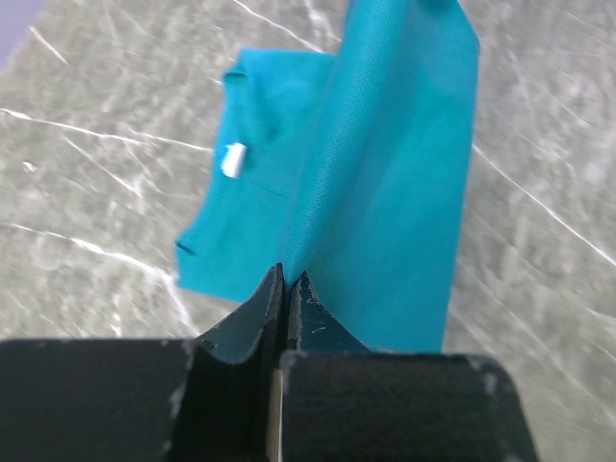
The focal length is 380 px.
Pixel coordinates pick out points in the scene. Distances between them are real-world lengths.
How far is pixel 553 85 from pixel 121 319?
39.4 centimetres

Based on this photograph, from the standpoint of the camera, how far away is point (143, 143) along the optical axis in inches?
13.03

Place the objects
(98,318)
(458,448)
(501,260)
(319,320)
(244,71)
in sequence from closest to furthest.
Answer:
(458,448) < (319,320) < (501,260) < (98,318) < (244,71)

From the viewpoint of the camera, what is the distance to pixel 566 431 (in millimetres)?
247

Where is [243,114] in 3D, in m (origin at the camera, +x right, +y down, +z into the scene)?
(-0.054, -0.102, 0.322)

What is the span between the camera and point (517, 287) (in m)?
0.27

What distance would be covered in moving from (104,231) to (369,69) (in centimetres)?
26.0

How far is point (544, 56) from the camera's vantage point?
0.31m

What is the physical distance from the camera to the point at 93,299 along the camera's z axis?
0.30 meters

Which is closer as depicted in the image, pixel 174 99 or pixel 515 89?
pixel 515 89

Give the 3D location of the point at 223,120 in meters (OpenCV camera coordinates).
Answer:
(-0.072, -0.097, 0.325)

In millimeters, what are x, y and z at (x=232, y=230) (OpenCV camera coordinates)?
(-59, -2, 300)

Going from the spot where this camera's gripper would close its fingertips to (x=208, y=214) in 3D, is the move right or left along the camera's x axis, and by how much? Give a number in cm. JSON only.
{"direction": "left", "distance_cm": 7.4}

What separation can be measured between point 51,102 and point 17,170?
0.234 ft

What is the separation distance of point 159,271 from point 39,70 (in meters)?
0.24

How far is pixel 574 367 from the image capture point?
25.5cm

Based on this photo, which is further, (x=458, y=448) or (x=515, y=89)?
(x=515, y=89)

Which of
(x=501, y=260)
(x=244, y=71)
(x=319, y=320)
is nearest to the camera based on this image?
(x=319, y=320)

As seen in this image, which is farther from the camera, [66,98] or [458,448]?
[66,98]

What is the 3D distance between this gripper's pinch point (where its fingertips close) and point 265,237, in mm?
150

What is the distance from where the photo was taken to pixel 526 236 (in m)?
0.28

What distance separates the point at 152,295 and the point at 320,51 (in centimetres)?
25.1

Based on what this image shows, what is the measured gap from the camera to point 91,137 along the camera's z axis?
339mm

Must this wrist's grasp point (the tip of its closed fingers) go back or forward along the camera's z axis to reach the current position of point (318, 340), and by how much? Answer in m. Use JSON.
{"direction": "back", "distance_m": 0.069}

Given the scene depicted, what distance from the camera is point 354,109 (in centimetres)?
16.1

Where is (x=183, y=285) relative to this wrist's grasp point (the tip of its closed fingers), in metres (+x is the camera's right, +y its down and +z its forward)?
(-0.092, 0.024, 0.149)
